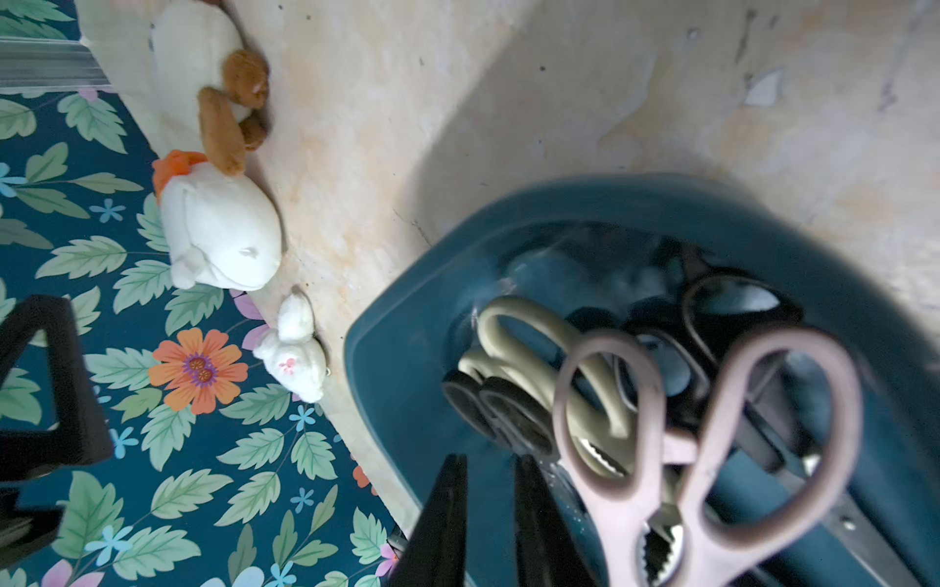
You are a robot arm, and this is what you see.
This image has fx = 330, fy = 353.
The gap between the jaw tips and the pink scissors is about 6.5 cm.
